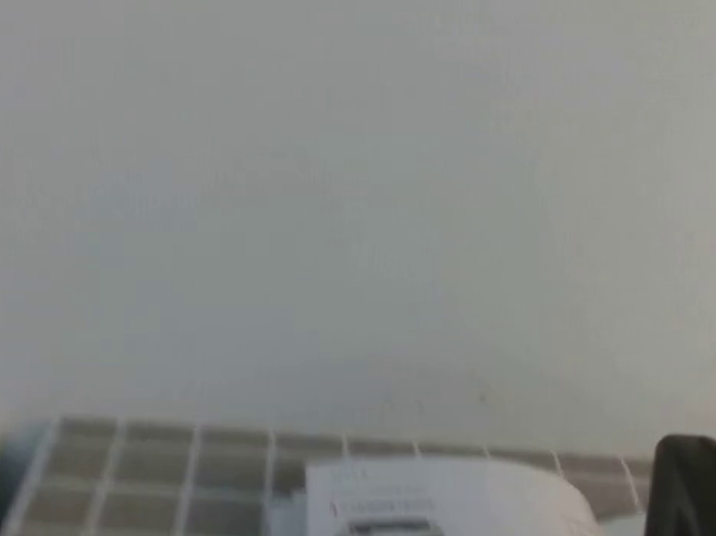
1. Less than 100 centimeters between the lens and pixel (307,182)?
yes
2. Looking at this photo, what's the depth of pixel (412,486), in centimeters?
about 55.5 centimeters
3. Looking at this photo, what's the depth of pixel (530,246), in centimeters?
about 56.7 centimeters
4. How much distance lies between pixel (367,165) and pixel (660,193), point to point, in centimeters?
about 17.6 centimeters
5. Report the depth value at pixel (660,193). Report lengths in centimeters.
about 55.1 centimeters
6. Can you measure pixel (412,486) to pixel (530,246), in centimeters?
about 16.3 centimeters
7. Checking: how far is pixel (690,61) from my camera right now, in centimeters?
about 51.2 centimeters
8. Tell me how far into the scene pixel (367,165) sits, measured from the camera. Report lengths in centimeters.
about 53.7 centimeters
